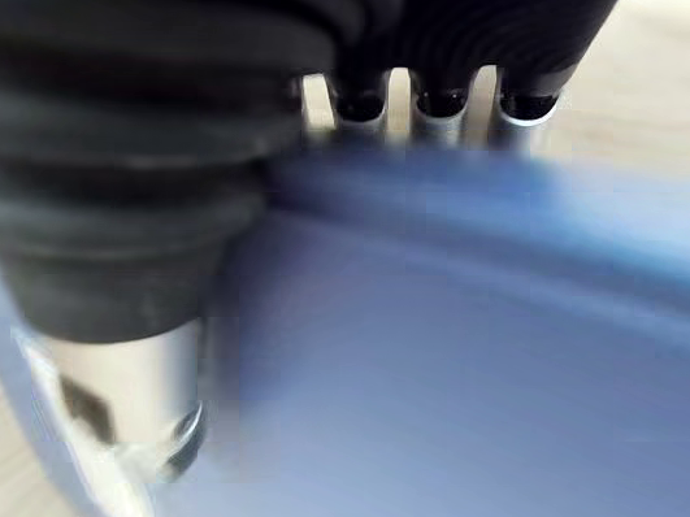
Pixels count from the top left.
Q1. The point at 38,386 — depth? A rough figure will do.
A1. 0.15 m.

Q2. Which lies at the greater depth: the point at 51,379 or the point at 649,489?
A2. The point at 51,379.

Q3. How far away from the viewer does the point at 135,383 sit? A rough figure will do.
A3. 0.07 m.

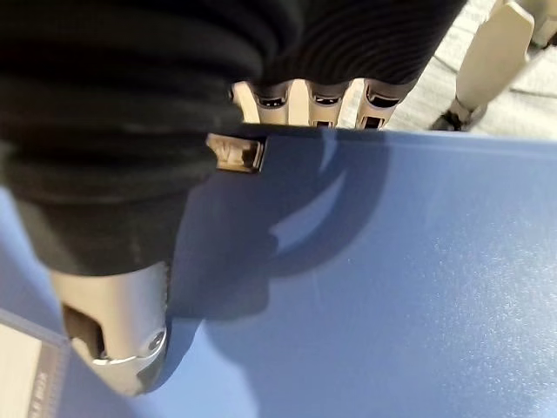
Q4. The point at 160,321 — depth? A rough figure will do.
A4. 0.06 m.

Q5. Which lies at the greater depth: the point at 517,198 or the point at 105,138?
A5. The point at 517,198.

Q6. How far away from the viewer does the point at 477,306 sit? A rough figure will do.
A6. 0.08 m.

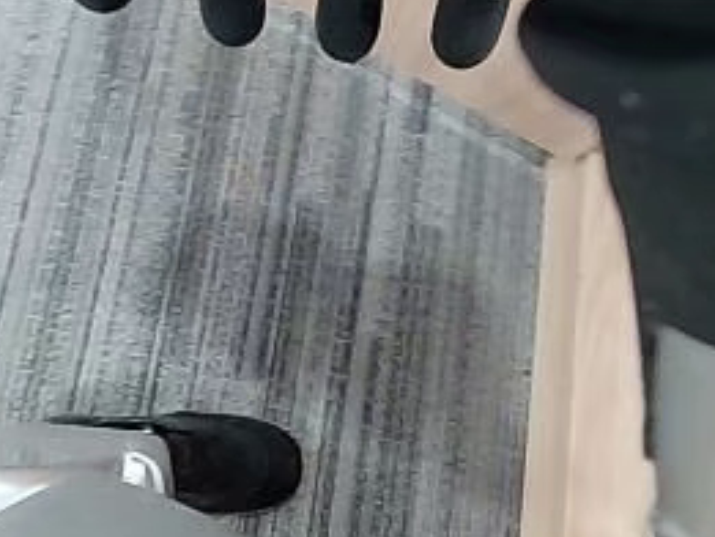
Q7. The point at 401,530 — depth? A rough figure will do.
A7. 0.63 m.

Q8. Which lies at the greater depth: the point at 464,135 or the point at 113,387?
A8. The point at 464,135.

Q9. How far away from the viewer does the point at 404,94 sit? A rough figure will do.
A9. 0.70 m.

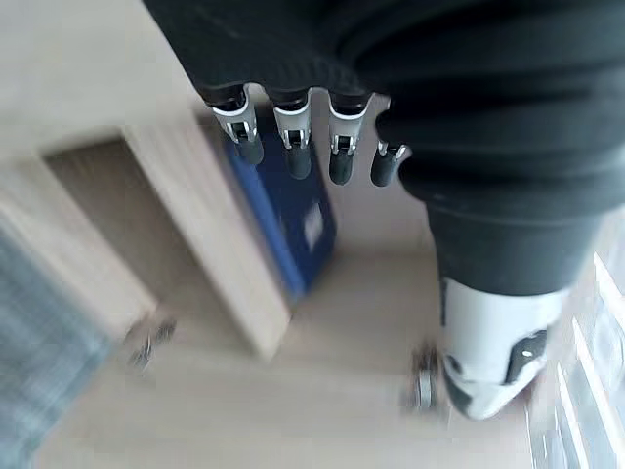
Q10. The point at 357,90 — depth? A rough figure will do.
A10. 0.08 m.

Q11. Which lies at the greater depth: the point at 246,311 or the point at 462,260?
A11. The point at 246,311.

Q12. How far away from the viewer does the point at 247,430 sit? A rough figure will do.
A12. 0.46 m.

